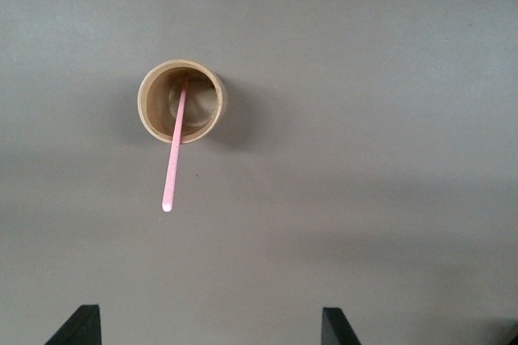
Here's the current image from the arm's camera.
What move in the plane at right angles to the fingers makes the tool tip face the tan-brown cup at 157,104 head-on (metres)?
0.078 left, 0.113 up
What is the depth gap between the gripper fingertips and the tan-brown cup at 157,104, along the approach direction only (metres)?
0.271
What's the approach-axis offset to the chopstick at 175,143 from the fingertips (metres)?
0.204
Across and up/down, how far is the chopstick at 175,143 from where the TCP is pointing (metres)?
0.048 left, 0.071 up
